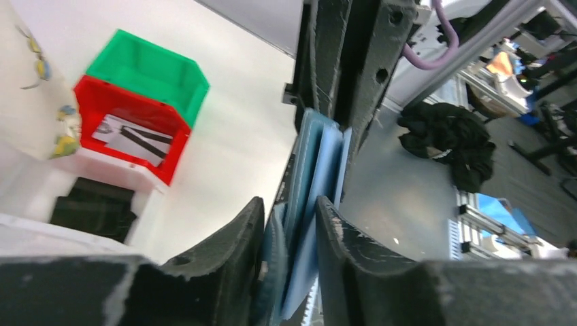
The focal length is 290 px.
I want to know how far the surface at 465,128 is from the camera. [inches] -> about 33.1 inches
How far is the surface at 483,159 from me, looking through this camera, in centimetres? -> about 86.0 centimetres
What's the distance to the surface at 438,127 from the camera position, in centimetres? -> about 82.8 centimetres
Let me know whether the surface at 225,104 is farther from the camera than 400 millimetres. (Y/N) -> Y
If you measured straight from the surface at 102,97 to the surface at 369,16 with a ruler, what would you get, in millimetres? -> about 471 millimetres
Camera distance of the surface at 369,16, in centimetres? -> about 17.7 centimetres
